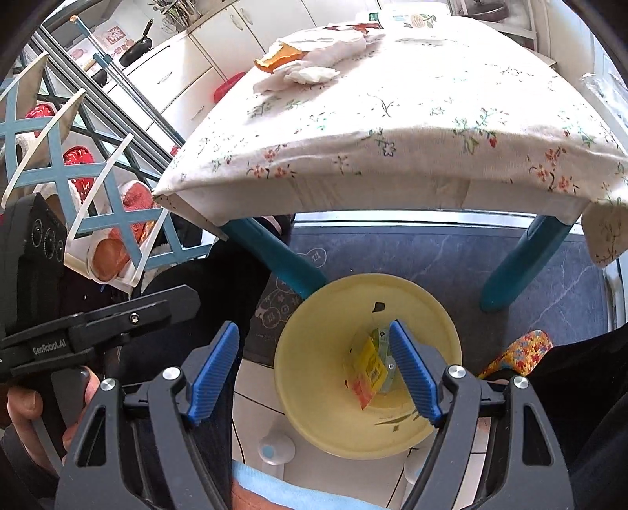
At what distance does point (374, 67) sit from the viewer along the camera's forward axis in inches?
7.20

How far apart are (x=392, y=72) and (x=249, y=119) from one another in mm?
153

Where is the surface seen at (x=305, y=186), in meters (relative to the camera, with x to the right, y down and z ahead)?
(-0.007, -0.065, 0.196)

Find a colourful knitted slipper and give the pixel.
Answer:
[514,353]

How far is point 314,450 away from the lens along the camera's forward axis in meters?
0.41

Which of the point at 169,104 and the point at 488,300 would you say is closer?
the point at 488,300

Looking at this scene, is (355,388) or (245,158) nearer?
(245,158)

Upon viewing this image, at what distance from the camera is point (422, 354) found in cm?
8.2

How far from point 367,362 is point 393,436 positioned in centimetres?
18.4

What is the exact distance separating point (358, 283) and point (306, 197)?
0.12m

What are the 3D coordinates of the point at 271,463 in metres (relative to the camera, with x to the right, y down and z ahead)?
(-0.095, 0.448, 0.396)

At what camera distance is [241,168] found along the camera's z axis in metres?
0.18

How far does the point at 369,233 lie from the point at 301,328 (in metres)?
0.36

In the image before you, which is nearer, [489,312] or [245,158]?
[245,158]

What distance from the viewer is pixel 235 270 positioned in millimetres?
398

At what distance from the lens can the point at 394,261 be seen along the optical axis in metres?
0.53

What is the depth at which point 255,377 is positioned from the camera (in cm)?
54.5

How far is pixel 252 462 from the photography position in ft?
1.43
